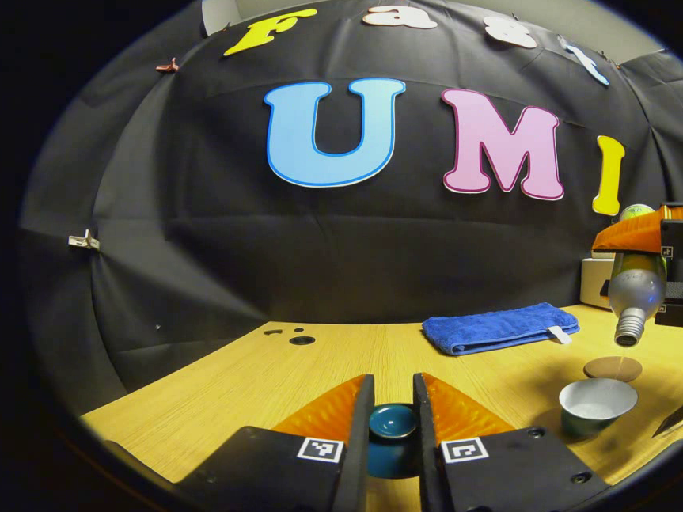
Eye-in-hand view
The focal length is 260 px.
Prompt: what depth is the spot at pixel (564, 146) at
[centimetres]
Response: 43.7 centimetres

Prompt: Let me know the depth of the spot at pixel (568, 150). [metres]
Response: 0.438 metres

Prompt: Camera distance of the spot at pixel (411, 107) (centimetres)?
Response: 47.6 centimetres

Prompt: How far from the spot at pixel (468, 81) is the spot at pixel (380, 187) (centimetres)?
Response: 41.4 centimetres

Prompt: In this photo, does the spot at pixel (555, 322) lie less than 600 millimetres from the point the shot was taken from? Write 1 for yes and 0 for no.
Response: 1

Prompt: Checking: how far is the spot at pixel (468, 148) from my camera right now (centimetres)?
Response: 48.4 centimetres

